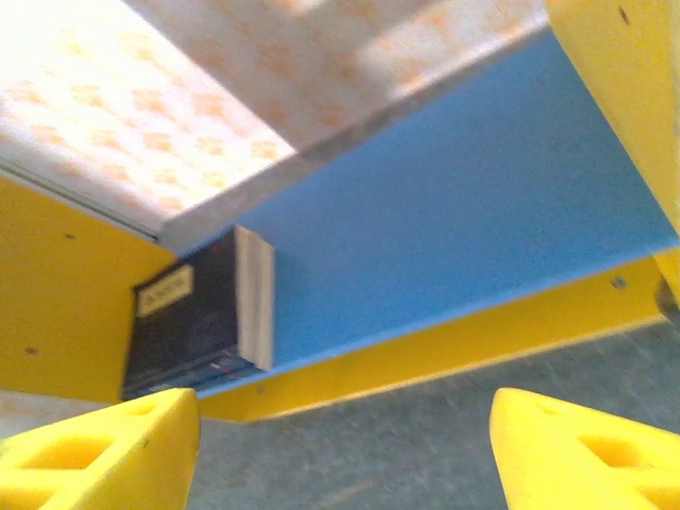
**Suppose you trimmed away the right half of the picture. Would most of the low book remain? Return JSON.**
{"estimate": "yes"}

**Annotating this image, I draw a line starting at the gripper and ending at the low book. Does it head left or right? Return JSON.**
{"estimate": "left"}

